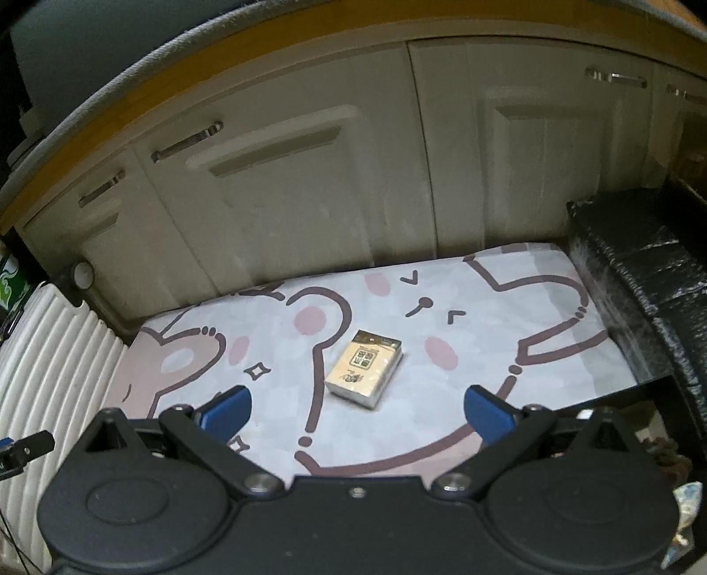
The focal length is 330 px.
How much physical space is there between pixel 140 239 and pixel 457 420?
490mm

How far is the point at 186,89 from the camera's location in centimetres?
25.2

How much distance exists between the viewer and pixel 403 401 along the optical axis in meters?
0.307

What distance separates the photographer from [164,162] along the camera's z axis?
32.8cm

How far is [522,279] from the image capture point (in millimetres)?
384

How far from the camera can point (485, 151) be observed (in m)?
0.343

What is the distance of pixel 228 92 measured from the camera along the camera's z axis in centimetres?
27.9

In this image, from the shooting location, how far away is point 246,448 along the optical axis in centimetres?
29.4

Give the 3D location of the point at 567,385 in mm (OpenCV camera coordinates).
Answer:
(212, 94, 271)

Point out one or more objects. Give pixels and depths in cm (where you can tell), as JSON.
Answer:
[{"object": "mat", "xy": [464, 319], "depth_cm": 36.5}, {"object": "black padded block", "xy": [641, 274]}]

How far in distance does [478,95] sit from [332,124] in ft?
0.554

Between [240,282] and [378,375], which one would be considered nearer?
[378,375]

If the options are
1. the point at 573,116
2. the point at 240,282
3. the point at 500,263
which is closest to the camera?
the point at 573,116

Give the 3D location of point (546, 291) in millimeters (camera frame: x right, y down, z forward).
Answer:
(237, -2, 363)

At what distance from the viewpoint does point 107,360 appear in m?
0.414

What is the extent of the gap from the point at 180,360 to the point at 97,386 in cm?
17.7

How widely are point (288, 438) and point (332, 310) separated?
0.177 m

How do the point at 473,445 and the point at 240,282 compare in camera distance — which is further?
the point at 240,282
